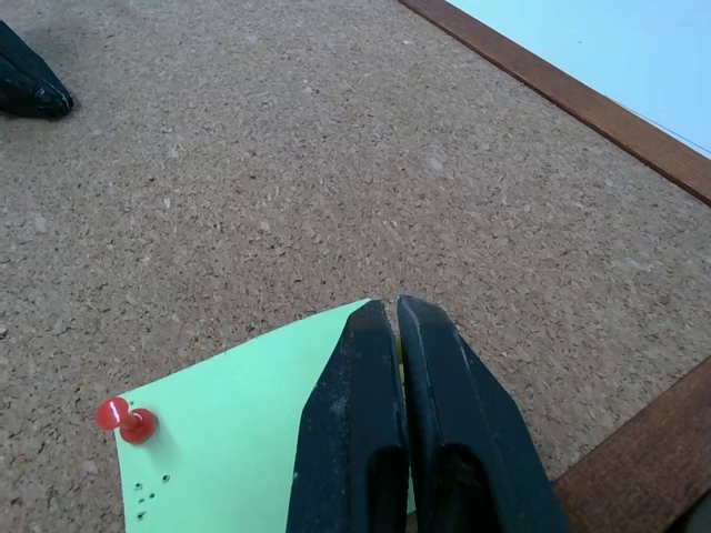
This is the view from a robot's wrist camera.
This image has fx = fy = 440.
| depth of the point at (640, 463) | 9.5 cm |
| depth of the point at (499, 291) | 12.5 cm |
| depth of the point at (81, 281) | 12.9 cm |
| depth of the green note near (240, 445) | 10.2 cm |
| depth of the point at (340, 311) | 12.3 cm |
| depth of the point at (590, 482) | 9.3 cm |
